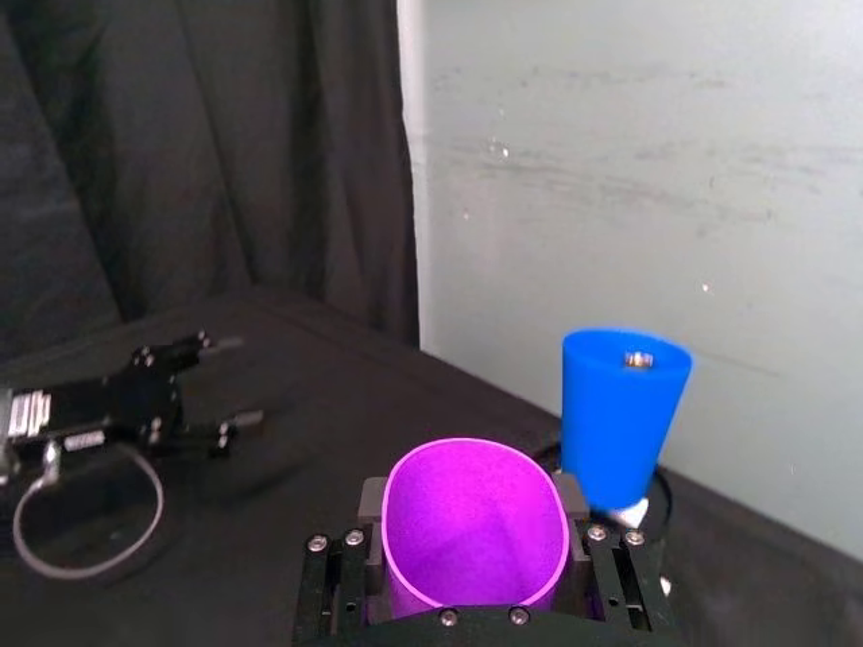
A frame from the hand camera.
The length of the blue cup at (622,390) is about 0.091 meters.
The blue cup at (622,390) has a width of 0.050 meters.
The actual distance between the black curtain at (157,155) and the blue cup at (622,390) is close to 0.724 meters.
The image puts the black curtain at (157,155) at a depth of 0.729 meters.
